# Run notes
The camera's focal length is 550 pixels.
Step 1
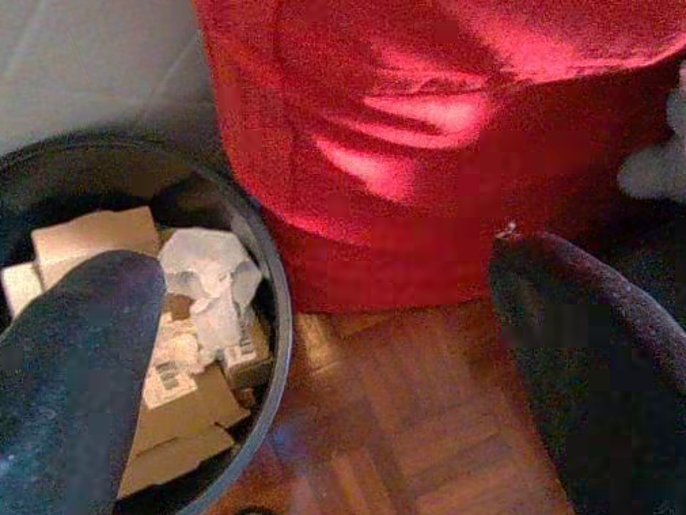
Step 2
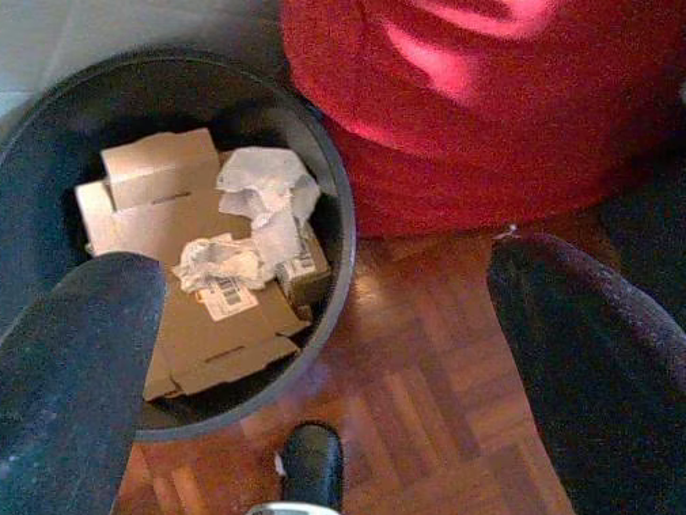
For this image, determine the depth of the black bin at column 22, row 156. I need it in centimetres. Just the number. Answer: 42.1
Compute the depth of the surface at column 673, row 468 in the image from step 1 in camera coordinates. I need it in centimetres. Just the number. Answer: 6.4
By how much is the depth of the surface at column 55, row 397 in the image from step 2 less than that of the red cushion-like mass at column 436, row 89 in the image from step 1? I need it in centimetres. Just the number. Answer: 18.3
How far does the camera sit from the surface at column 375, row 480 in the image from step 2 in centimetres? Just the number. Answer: 64.5
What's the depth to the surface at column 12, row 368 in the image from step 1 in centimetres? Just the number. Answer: 6.2
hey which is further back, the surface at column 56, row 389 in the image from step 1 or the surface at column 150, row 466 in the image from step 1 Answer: surface at column 150, row 466 in the image from step 1
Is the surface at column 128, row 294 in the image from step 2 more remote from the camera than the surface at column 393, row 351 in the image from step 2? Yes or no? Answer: No.
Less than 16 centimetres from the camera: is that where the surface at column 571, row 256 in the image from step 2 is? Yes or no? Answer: Yes.
